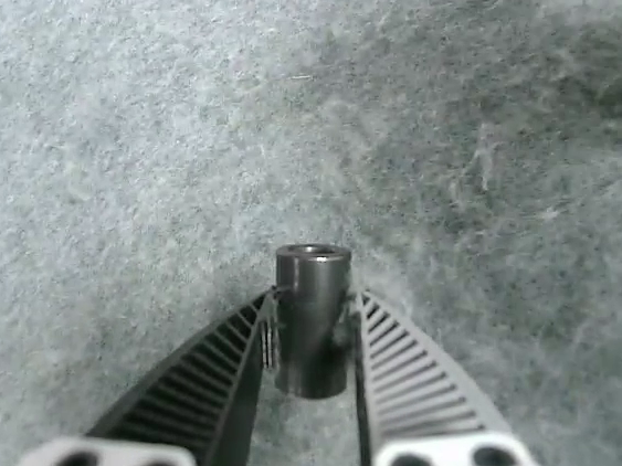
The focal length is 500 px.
**Question:** Say how far the sleeve @ [312, 296] is from pixel [189, 334].
**Answer:** My estimate is 8.7 cm.

**Question:** What's the camera's distance to pixel [436, 104]?
**Answer:** About 20.4 cm.

**Question:** How far does the camera sit from the sleeve @ [312, 296]?
**Answer:** 12.5 cm.

**Question:** Assess if pixel [423, 358] is at a larger distance from the camera than pixel [189, 334].
**Answer:** nope

**Question:** How far is pixel [412, 336] from where the picture was taken?
**Answer:** The camera is 11.0 cm from pixel [412, 336].

**Question:** Estimate the distance from the camera to pixel [523, 402].
**Answer:** Maybe 15.2 cm.

**Question:** Who's closer to the camera, pixel [58, 202] or pixel [166, 387]?
**Answer:** That's pixel [166, 387].

